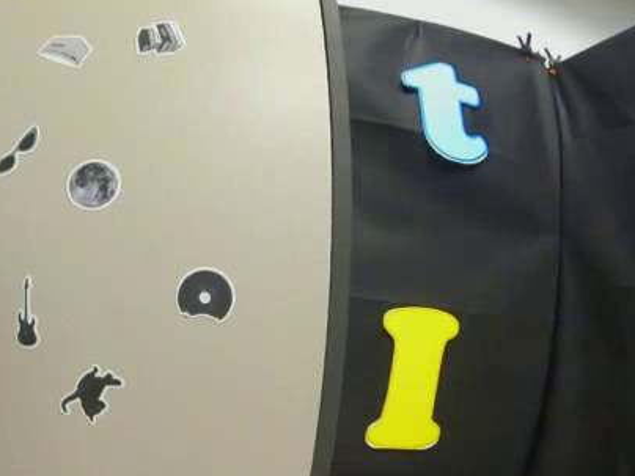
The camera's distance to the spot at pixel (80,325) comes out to 0.277m.
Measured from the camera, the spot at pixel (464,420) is 0.770m away.
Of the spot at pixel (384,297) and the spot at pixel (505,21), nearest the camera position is the spot at pixel (384,297).
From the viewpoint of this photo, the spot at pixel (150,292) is 0.290m away.
